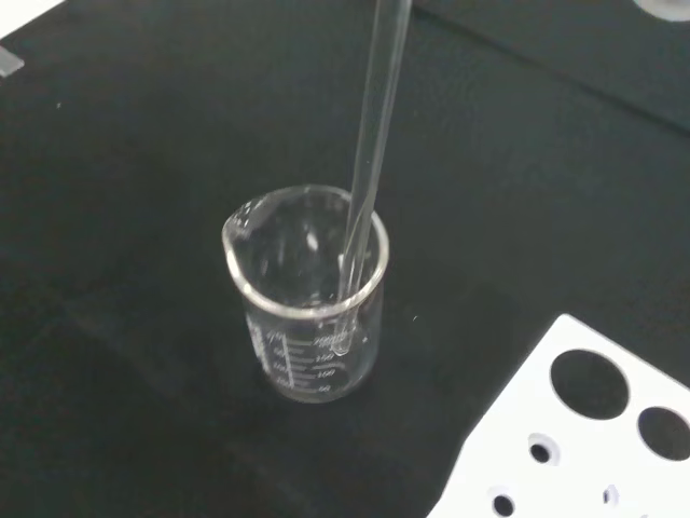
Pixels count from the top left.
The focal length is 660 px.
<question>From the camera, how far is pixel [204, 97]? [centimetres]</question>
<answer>47.5 cm</answer>
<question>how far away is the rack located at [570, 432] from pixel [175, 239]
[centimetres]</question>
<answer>25.5 cm</answer>
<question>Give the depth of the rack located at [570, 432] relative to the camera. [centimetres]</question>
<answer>24.2 cm</answer>
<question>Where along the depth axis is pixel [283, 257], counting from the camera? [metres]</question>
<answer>0.316 m</answer>
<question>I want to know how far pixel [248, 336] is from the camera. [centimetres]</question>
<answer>36.1 cm</answer>
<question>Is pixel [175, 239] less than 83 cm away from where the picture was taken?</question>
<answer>Yes</answer>
